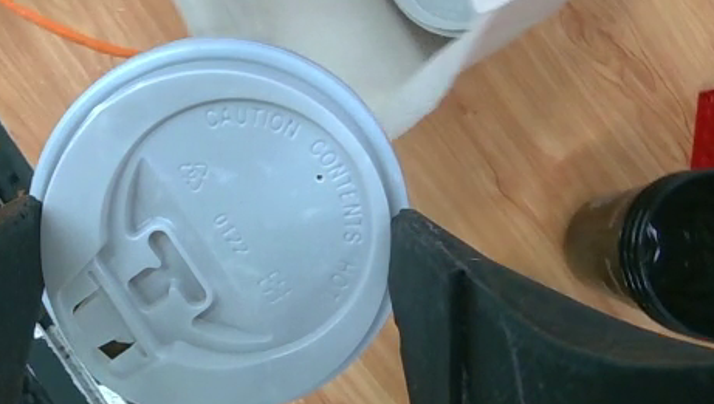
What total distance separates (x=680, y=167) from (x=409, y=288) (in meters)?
0.420

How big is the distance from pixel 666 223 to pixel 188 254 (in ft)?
1.278

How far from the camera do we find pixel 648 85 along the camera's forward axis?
49.0 centimetres

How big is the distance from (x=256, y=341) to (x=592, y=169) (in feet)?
1.260

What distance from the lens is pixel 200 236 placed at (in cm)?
14.0

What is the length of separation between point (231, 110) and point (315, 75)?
0.063 ft

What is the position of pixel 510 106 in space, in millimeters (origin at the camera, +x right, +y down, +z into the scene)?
(102, -67, 473)

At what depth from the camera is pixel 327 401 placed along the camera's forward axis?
449 millimetres

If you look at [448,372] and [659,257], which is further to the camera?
[659,257]

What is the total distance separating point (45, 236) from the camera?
0.439ft

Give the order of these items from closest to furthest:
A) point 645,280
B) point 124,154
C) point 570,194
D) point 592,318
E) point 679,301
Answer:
point 592,318, point 124,154, point 645,280, point 679,301, point 570,194

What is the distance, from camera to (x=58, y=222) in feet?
0.438

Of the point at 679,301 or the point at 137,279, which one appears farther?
the point at 679,301

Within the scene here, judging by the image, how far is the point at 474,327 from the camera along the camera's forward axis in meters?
0.096

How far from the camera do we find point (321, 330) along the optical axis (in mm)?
148

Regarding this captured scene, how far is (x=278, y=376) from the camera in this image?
0.148 m

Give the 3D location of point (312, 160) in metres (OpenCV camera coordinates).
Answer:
(-0.010, -0.009, 0.141)

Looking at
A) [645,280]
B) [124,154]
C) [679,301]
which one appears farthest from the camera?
[679,301]

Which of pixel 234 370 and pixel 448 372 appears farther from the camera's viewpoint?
pixel 234 370

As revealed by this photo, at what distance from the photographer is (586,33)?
1.585 feet

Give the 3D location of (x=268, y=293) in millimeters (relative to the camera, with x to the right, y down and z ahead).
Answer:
(-19, 20, 145)

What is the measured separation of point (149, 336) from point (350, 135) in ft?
0.201

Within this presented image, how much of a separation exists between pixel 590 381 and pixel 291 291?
0.284 feet
